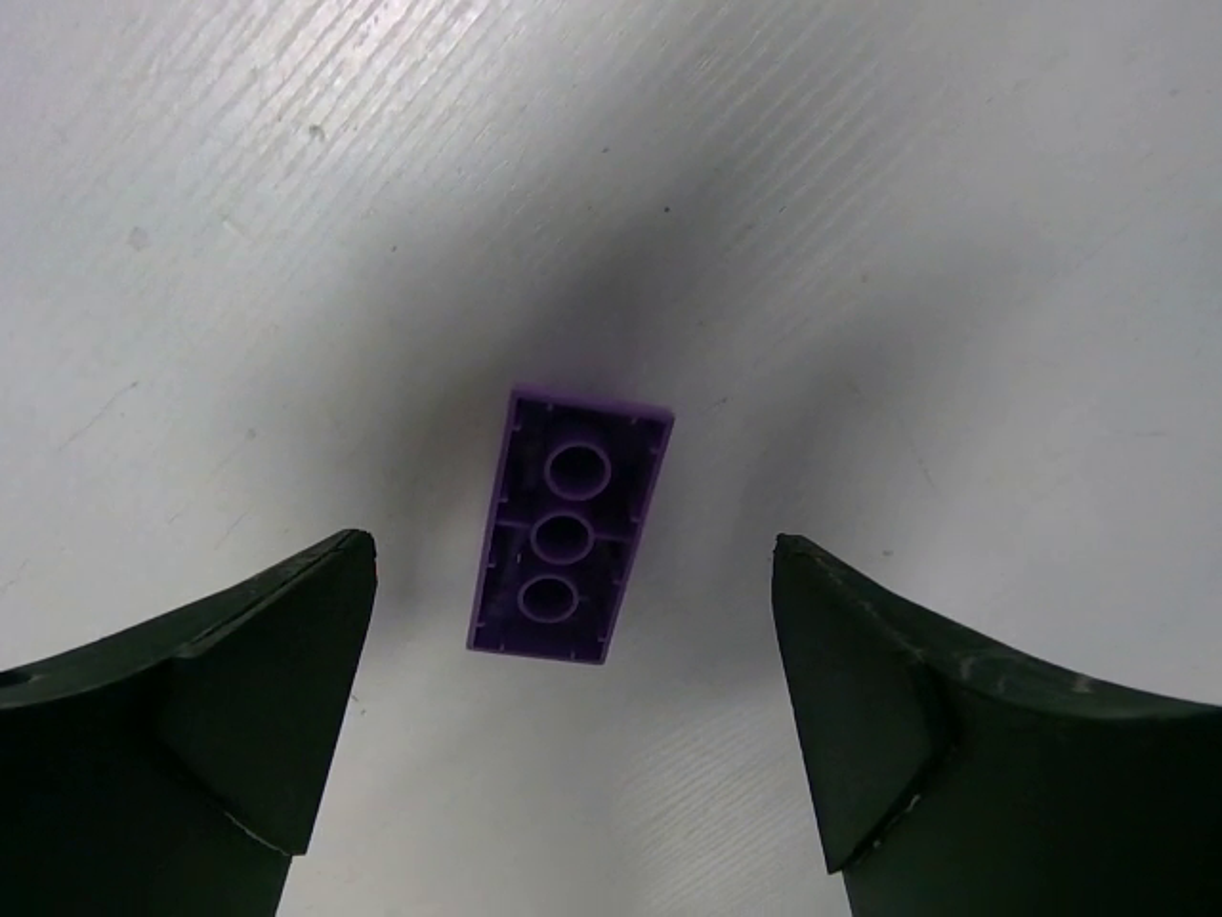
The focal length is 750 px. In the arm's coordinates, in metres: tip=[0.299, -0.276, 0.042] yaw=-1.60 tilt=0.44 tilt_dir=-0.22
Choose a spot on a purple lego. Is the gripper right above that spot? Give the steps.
Purple lego: at (579, 457)
Spot straight below the gripper: (568, 532)
Gap right in the picture ≈ 0.003 m
Gap up in the picture ≈ 0.016 m
Picture right, in the arm's axes = (cos(yaw), sin(yaw)) = (cos(-1.60), sin(-1.60)) = (-0.029, -1.000)
Picture up, in the arm's axes = (-sin(yaw), cos(yaw)) = (1.000, -0.029)
Move = gap right × picture right + gap up × picture up = 0.003 × (-0.029, -1.000) + 0.016 × (1.000, -0.029) = (0.016, -0.003) m
New position = tip + move = (0.299, -0.276) + (0.016, -0.003) = (0.315, -0.279) m
Distance to move = √(0.016² + (-0.003)²) = 0.016 m
Lined up (within 0.02 m)? 0.016 < 0.02, so yes
